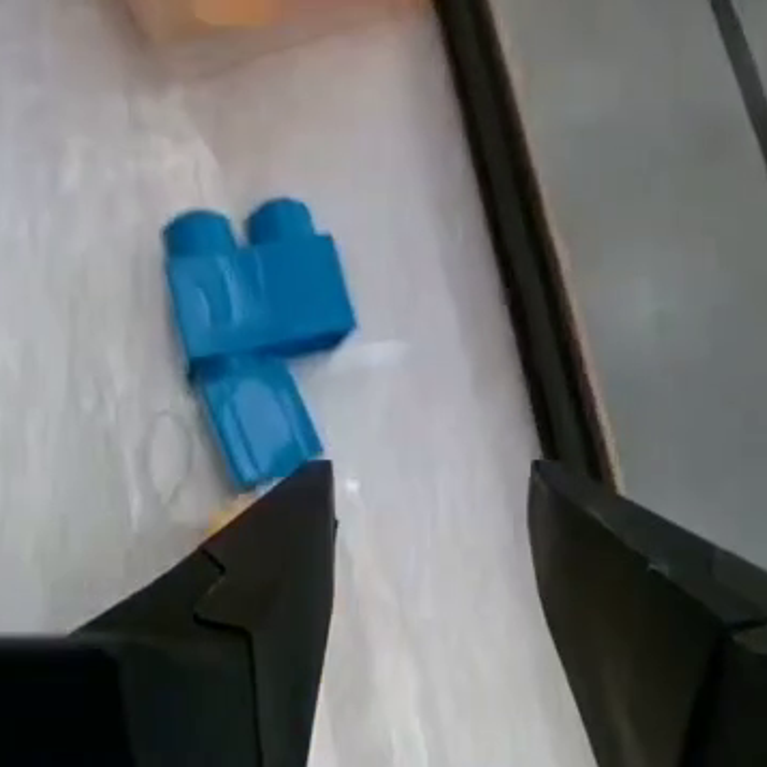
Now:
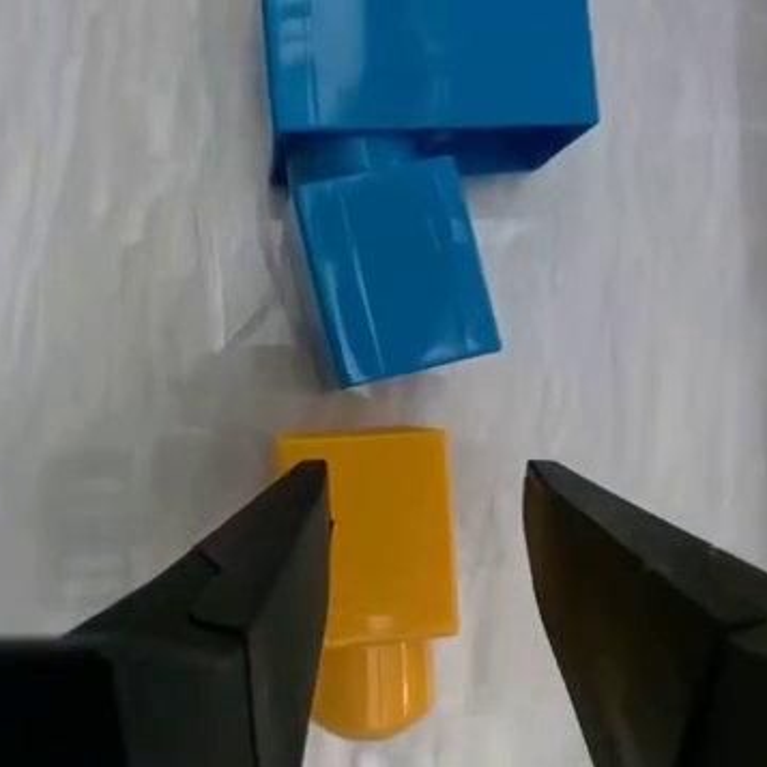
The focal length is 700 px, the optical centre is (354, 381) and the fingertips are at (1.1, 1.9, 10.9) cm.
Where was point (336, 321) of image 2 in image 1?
[235, 452]
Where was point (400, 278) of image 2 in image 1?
[265, 424]
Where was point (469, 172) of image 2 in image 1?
[296, 355]
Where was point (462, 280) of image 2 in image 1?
[299, 420]
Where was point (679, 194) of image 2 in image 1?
[420, 346]
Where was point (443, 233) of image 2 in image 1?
[286, 395]
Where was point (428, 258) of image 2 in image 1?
[280, 410]
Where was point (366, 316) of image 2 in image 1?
[250, 448]
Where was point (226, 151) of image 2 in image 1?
[155, 366]
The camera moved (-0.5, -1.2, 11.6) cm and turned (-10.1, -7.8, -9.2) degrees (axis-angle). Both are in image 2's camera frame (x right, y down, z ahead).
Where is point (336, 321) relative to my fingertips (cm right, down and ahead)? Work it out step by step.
Same point in image 1: (235, 452)
Lens distortion: small
Without the rotation = (235, 452) rotated by (10.1, 7.8, 9.2) degrees = (331, 316)
Shift in x = 331 - 336 = -5 px, too small to triangulate
Depth ~ 12.6 cm
Right of the camera = (x - centre x) * depth / focal length = (336 - 354) * 12.6 / 700 = -0.3 cm
Down from the camera = (y - centre y) * depth / focal length = (321 - 381) * 12.6 / 700 = -1.1 cm
From the fingertips = (right, down, depth) - fingertips = (-0.3, -1.1, 12.6) - (1.1, 1.9, 10.9) = (-1.4, -3.0, 1.7) cm
Between the fingers? no
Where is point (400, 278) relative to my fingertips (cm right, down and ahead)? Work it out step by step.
Same point in image 1: (265, 424)
Lens distortion: small
Without the rotation = (265, 424) rotated by (10.1, 7.8, 9.2) degrees = (365, 294)
Shift in x = 365 - 400 = -35 px
Pixels from centre = 365 - 354 = 11 px
Depth = (focal length * move right - pixels from centre * move ahead) / shift = (700 * (-0.5) - 11 * 11.6) / (-35) = (-350 - 127.6) / (-35) = -477.6 / (-35) = 13.6 cm
Right of the camera = (x - centre x) * depth / focal length = (400 - 354) * 13.6 / 700 = 0.9 cm
Down from the camera = (y - centre y) * depth / focal length = (278 - 381) * 13.6 / 700 = -2.0 cm
From the fingertips = (right, down, depth) - fingertips = (0.9, -2.0, 13.6) - (1.1, 1.9, 10.9) = (-0.2, -3.9, 2.7) cm
Between the fingers? no
